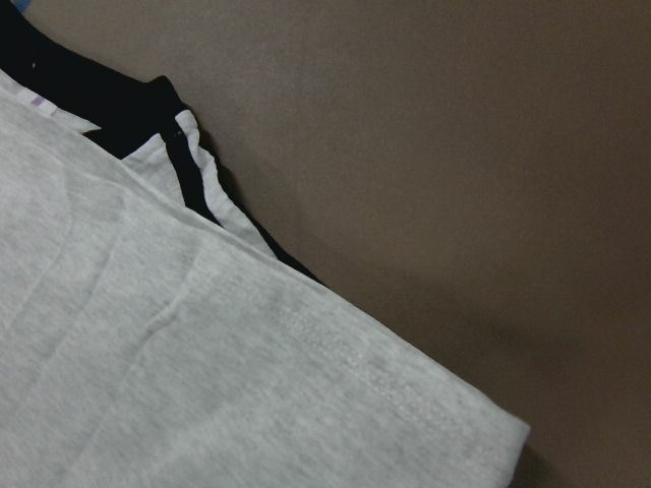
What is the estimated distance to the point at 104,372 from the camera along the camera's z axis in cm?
21.2

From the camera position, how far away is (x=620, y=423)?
17.2cm

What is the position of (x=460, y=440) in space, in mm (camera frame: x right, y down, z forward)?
(47, 71, 167)

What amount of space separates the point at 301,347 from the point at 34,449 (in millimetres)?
138

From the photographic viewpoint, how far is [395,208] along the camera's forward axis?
201 millimetres

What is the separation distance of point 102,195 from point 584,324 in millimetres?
219

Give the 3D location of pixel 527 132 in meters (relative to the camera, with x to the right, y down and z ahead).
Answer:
(0.083, -0.045, 0.194)

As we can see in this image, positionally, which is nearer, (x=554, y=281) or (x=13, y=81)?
(x=554, y=281)

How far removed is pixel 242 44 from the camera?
229mm

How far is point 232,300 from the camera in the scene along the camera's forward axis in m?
0.201

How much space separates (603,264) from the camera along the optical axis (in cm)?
18.1

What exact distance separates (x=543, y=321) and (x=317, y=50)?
0.154 meters

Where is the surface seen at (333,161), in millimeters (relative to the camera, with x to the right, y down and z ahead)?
(3, -36, 210)

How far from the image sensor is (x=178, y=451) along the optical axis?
19.8cm

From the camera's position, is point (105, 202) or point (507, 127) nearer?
point (507, 127)

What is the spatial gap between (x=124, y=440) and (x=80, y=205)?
11.2 cm

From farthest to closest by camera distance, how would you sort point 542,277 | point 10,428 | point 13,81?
point 13,81 → point 10,428 → point 542,277

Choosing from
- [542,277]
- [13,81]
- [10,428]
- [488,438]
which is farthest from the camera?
[13,81]

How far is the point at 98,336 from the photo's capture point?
8.50 inches

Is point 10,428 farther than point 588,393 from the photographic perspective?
Yes

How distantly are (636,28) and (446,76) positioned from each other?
77 mm

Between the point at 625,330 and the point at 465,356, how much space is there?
0.194 feet

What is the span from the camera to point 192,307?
206mm
